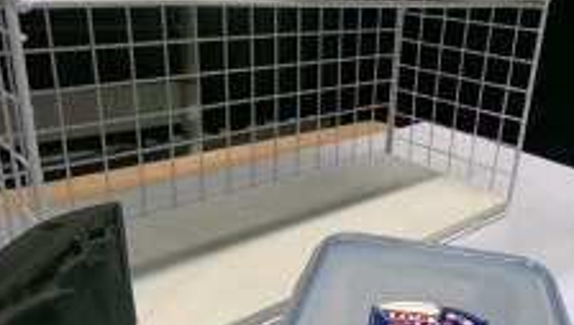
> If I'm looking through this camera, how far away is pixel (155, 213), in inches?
18 in
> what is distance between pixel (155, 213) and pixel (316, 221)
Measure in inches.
5 in
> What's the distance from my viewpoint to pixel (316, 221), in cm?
45 cm
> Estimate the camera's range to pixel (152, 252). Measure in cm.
39 cm
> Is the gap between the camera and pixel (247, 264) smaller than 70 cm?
yes
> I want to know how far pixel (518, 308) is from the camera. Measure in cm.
24 cm
